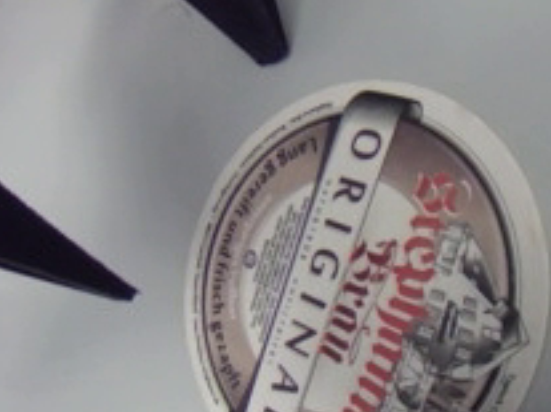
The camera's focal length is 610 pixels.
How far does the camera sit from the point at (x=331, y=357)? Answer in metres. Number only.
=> 0.135
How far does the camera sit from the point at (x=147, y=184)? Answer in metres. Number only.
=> 0.197
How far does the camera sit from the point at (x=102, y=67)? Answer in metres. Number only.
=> 0.238
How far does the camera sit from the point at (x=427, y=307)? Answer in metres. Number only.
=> 0.121
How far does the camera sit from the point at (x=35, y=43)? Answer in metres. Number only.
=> 0.300
